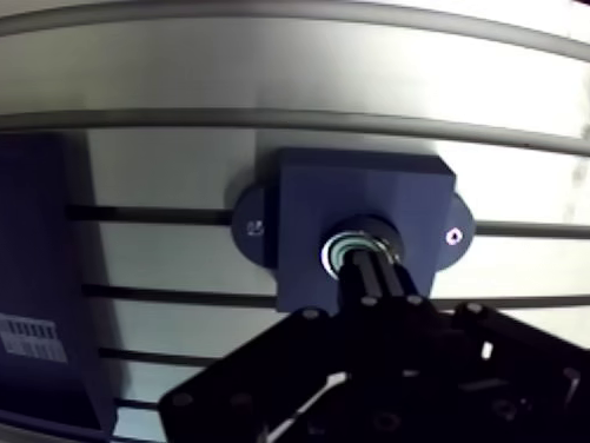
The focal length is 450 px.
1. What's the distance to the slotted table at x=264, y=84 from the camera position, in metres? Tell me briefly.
0.188 meters from the camera.
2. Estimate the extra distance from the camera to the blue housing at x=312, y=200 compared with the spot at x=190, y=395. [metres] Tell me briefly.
Roughly 0.092 meters farther from the camera.
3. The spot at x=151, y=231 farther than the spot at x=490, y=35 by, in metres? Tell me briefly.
0.040 meters more distance.
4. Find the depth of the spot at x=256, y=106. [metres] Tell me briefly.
About 0.193 meters.
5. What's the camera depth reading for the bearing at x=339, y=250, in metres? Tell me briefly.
0.191 meters or so.
